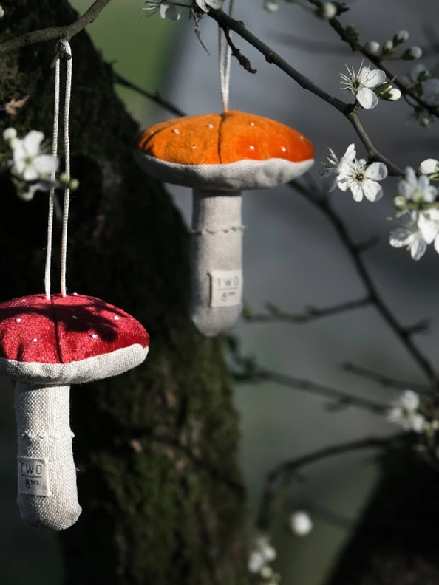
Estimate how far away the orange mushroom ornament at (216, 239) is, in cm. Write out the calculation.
Edge pixels: (225, 111), (224, 331)
Actual size ≈ 9.3 cm
Size in pixels = sqrt((225 - 224)^2 + (331 - 111)^2) = 220 px
Focal length ≈ 4190 px
Distance = focal length * actual size / size in pixels = 4190 * 9.3 / 220 = 177.1 cm
